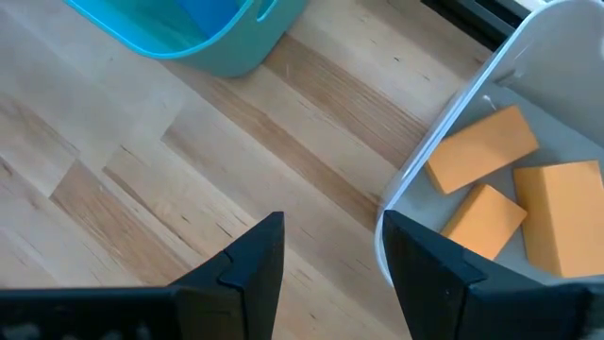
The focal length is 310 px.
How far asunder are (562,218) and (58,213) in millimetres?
339

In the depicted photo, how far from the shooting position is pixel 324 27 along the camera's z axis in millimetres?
214

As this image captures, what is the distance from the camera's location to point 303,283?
21.5 centimetres

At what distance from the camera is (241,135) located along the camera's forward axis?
22.1 centimetres

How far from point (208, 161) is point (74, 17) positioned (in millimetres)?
156

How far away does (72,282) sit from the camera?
0.233 metres

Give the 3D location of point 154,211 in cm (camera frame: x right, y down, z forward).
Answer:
(-11.4, 3.0, 22.7)

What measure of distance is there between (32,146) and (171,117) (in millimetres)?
116

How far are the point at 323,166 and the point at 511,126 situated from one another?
0.389 feet

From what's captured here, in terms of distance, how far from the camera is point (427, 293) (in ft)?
0.239

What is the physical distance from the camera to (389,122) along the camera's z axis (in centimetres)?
20.9

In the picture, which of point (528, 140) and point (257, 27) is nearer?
point (257, 27)

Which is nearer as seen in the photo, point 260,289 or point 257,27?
point 260,289

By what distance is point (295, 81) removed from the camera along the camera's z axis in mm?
217

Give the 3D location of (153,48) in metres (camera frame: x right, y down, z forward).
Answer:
(-0.079, -0.063, 0.157)

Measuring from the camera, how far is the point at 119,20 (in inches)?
6.82

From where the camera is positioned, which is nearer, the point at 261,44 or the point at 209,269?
the point at 209,269

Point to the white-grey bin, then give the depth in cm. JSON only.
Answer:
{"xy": [409, 174], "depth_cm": 13.1}
